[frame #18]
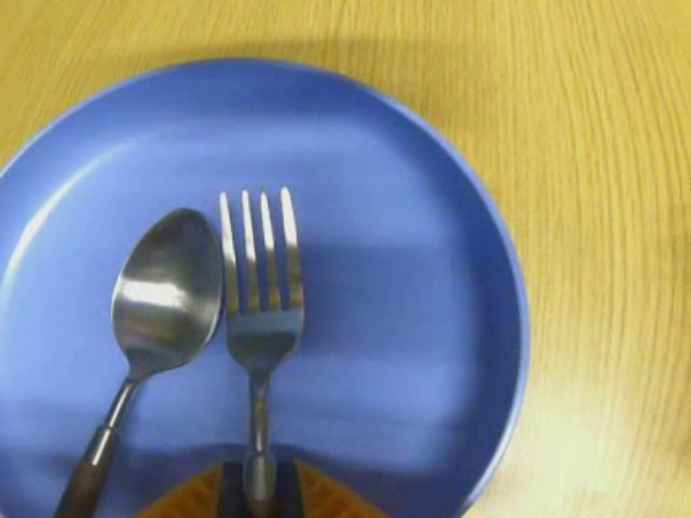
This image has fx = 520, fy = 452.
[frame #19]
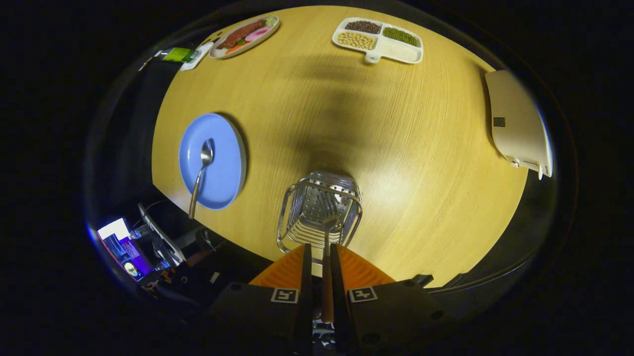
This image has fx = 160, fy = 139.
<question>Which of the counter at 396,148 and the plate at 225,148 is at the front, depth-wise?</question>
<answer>the counter</answer>
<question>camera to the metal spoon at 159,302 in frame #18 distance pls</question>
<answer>~0.172 m</answer>
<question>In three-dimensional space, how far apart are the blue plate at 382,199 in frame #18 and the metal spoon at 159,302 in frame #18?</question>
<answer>~0.087 m</answer>
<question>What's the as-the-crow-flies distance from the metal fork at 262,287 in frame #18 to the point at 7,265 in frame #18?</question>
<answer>~0.106 m</answer>
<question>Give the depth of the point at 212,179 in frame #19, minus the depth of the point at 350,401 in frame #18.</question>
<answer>0.125 m</answer>
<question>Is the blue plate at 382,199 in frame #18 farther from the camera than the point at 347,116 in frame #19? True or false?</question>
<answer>false</answer>
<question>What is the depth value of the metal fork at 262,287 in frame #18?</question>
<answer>~0.173 m</answer>
